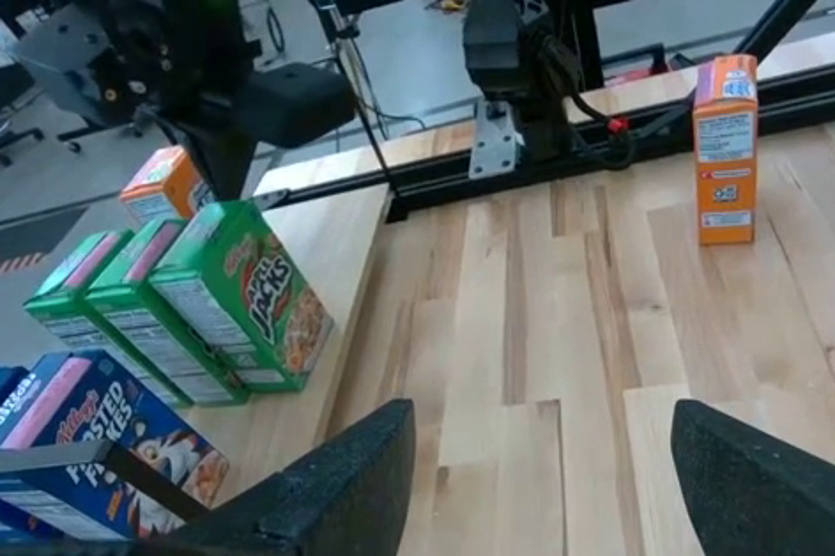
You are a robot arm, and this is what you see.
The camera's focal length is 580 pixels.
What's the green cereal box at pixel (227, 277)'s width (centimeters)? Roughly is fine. 8
